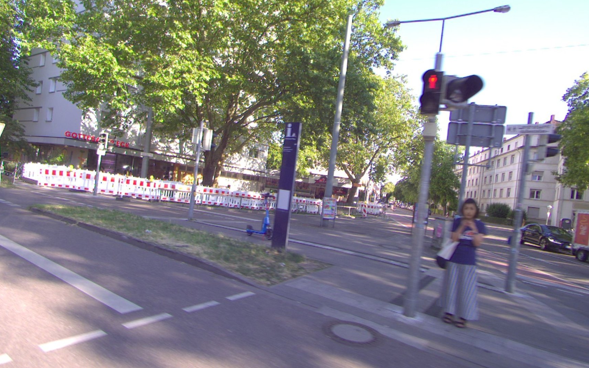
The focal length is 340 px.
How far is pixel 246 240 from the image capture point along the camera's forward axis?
30.6 feet

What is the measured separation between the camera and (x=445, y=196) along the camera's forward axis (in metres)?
76.7

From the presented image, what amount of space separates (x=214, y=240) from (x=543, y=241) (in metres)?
19.3

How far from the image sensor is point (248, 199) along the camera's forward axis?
21704 millimetres

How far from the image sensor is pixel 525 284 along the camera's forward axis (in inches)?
320

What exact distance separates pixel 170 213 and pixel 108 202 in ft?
13.0

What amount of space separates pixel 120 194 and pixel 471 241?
741 inches

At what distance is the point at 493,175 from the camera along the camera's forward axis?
239 ft

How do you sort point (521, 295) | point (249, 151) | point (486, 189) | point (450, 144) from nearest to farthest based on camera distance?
point (521, 295)
point (450, 144)
point (249, 151)
point (486, 189)

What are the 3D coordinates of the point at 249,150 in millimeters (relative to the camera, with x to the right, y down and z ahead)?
(-5382, -3920, 41149)

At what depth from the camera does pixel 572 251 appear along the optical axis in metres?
16.6

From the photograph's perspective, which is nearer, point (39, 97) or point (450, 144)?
point (450, 144)

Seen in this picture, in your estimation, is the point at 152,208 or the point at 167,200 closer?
the point at 152,208

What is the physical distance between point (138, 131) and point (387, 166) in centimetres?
3352

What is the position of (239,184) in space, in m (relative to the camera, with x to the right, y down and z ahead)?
(-7.57, 0.06, 46.66)

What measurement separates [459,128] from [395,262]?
4.51 metres

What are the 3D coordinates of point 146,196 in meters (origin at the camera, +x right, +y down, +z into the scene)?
(-9.41, 0.74, 21.55)

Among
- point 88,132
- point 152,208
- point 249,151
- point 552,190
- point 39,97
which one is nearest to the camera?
point 152,208

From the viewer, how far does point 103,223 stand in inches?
353

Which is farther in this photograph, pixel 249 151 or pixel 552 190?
pixel 552 190

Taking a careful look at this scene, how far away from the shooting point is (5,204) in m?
11.4

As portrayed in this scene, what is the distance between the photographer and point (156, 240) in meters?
7.49

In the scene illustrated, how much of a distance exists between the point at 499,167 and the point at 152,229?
75828 mm
